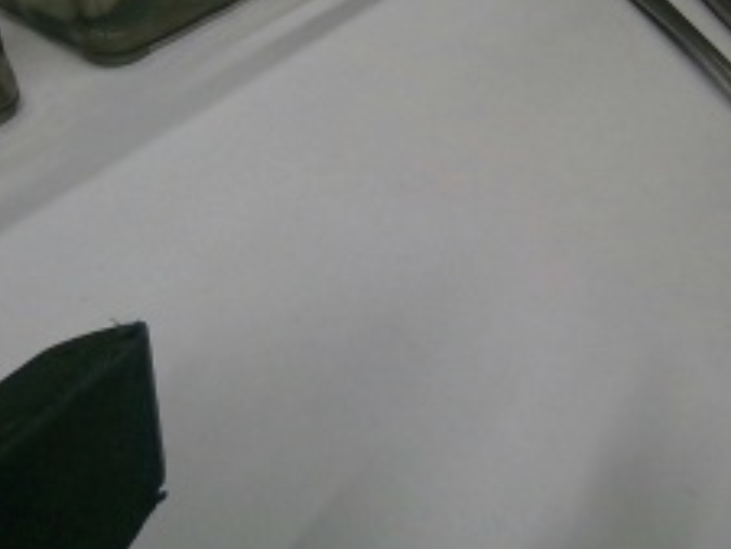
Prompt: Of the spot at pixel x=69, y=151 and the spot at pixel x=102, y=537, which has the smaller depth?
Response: The spot at pixel x=102, y=537

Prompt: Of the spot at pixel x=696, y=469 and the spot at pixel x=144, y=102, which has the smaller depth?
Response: The spot at pixel x=696, y=469

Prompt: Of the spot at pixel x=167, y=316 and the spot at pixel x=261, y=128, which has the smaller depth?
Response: The spot at pixel x=167, y=316

